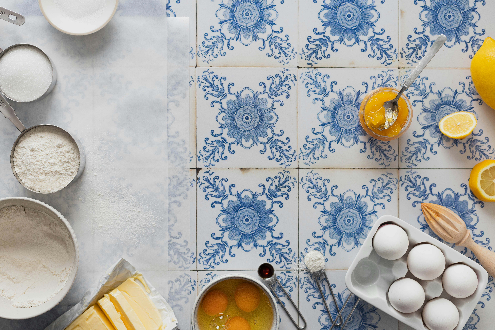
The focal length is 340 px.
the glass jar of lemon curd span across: 0.065m
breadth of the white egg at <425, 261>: 0.043m
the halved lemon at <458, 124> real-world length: 0.047m
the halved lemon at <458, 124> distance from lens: 0.427m
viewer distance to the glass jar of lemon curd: 0.416m
